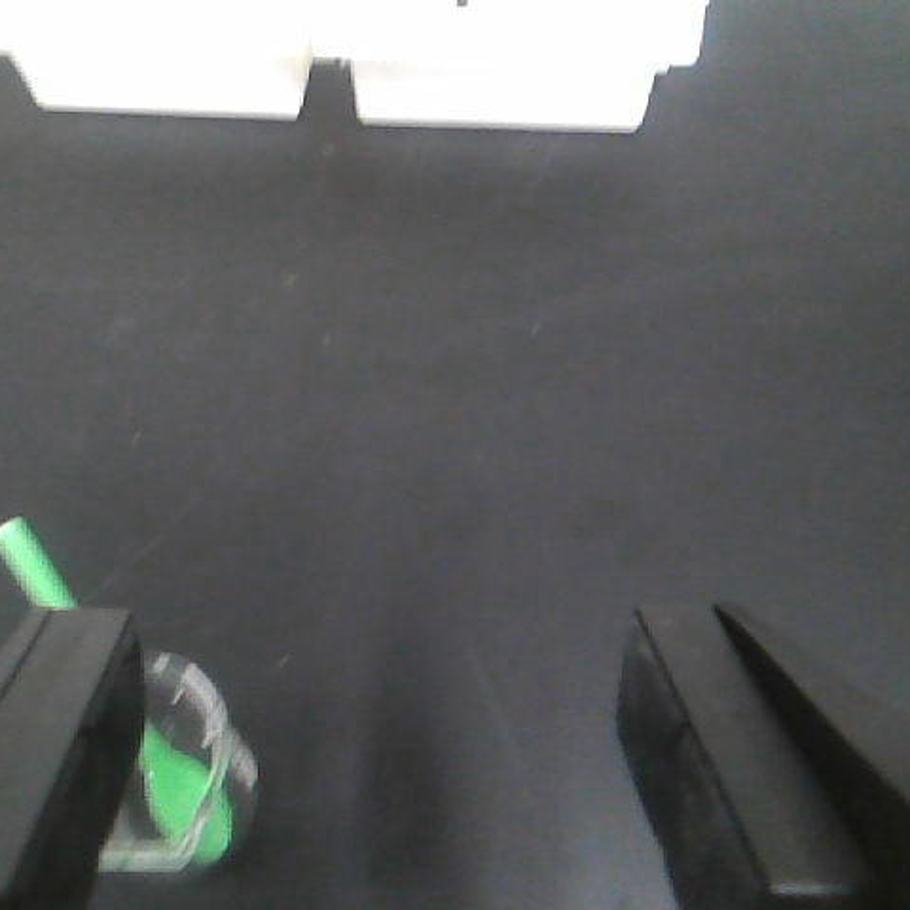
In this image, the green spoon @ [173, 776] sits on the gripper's left.
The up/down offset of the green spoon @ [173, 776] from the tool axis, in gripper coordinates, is 0.108m down.
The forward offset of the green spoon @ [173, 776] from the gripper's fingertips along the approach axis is 0.101m.
